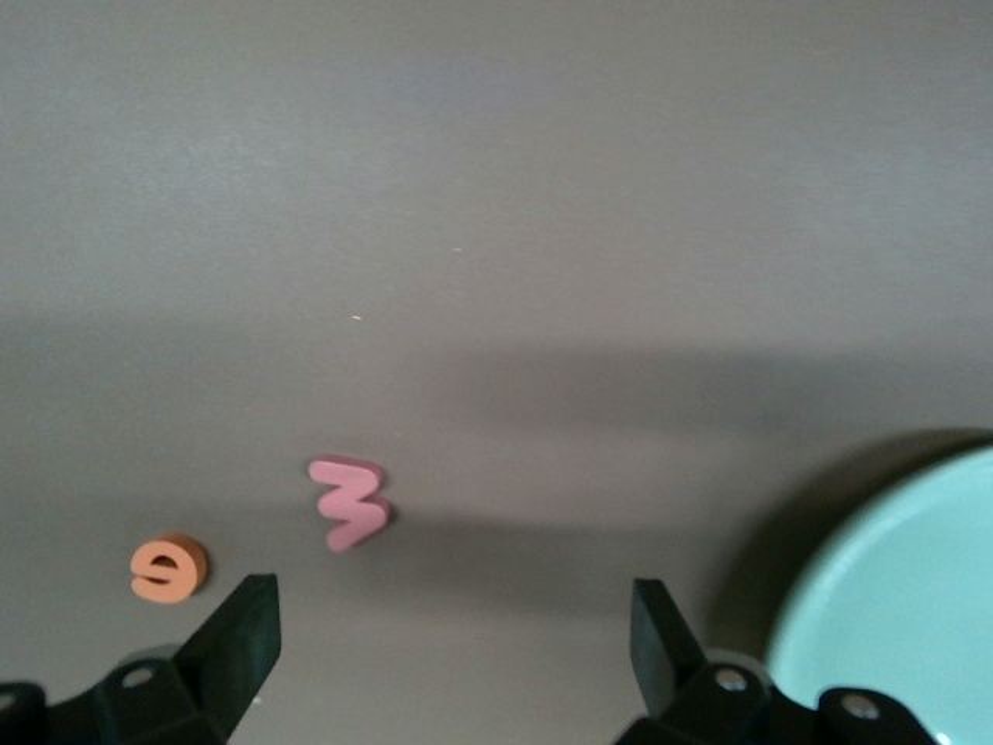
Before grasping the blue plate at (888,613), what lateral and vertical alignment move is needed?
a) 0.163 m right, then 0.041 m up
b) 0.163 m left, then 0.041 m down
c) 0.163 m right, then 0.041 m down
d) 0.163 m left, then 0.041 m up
c
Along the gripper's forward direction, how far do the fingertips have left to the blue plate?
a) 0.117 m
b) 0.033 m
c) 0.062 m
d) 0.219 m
c
